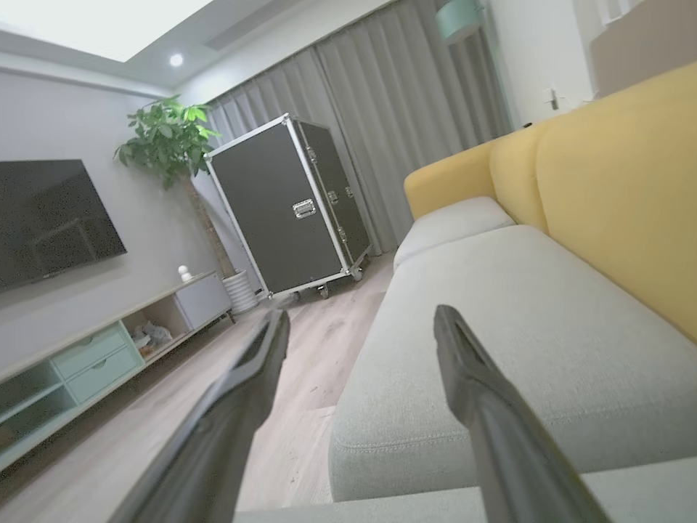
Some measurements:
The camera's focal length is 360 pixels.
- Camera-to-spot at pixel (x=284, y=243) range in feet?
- 8.8 feet
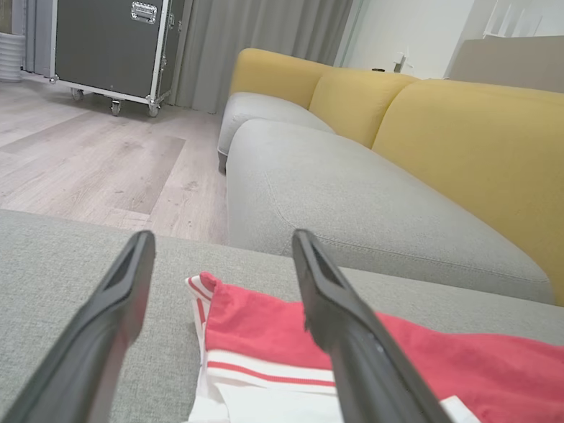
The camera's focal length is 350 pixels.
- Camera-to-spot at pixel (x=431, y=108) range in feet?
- 4.4 feet
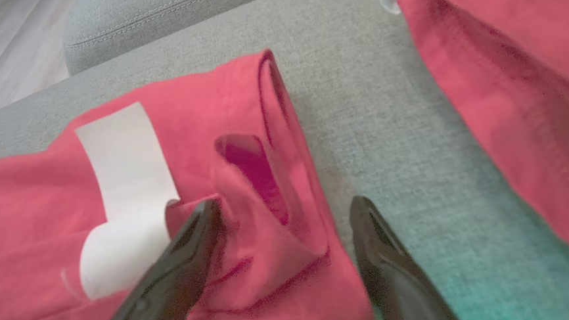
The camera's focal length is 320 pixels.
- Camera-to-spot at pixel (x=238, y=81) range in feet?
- 0.4 feet
